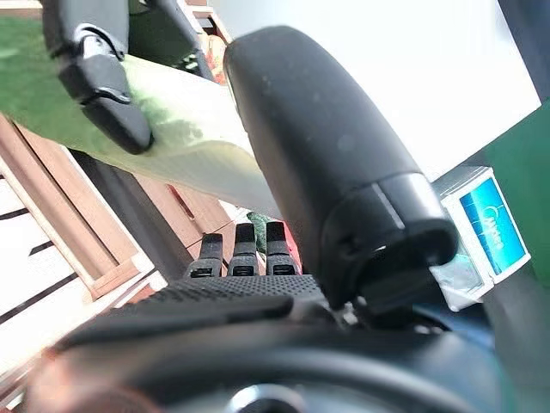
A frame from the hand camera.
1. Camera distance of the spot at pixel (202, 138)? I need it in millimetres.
163 mm.
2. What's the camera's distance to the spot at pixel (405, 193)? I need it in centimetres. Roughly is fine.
6 cm.
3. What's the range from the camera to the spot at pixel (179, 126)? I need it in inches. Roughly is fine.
7 in.
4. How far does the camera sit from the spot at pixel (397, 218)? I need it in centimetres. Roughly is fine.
5 cm.
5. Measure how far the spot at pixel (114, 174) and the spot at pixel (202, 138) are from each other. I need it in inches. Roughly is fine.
16 in.
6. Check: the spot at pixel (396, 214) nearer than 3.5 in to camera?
Yes.
